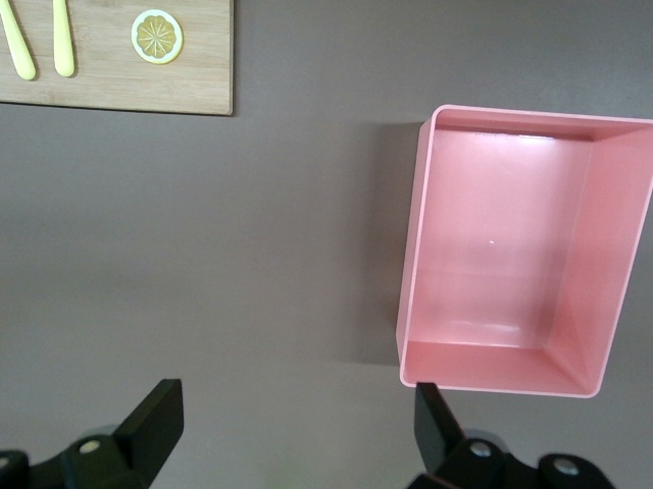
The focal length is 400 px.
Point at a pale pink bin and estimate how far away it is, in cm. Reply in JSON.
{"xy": [532, 199], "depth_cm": 51.7}
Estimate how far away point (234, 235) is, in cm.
53.6
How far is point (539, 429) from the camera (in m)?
0.60
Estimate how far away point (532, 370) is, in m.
0.51
